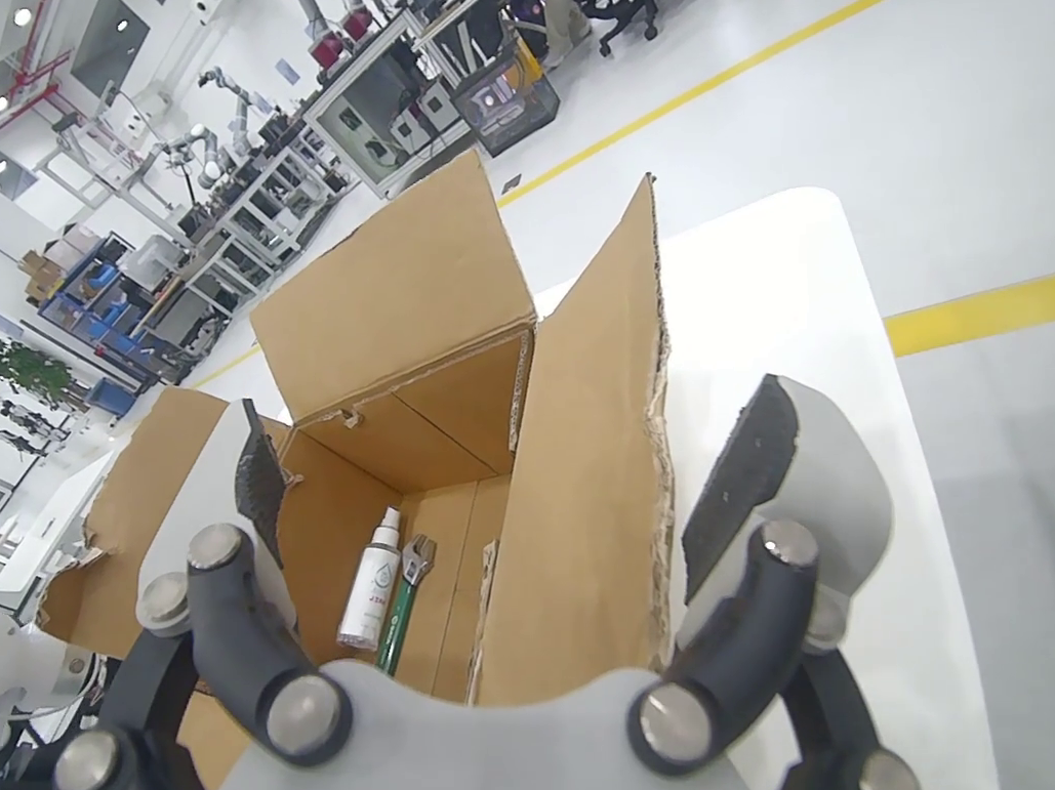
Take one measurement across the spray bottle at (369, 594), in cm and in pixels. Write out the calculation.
Actual size ≈ 13.2 cm
Opposite edges: (355, 648), (393, 509)
Size in the image = √((393 - 355)² + (648 - 509)²) = 144 px
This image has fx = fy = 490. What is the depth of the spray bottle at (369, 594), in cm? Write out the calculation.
Distance from the camera = focal length · actual size / size in the image = 490 · 13.2 / 144 = 44.9 cm
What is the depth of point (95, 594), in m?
0.351
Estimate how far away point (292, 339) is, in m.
0.443
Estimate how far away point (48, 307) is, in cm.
455.7
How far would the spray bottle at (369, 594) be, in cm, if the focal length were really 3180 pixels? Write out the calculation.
Distance from the camera = focal length · actual size / size in the image = 3180 · 13.2 / 144 = 291.5 cm
